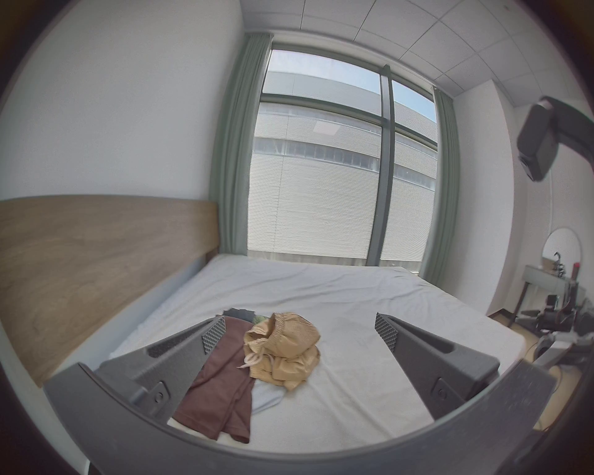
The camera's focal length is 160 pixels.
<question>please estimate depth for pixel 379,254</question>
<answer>About 1.61 meters.</answer>
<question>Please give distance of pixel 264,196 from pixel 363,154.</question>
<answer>Around 1.17 meters, point to point.</answer>
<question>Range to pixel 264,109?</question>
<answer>It's about 1.37 meters away.</answer>
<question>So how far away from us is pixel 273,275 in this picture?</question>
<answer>It's 1.11 meters away.</answer>
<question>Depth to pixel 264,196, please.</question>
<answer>1.51 meters.</answer>
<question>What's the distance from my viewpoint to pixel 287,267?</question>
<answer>1.31 meters from the camera.</answer>
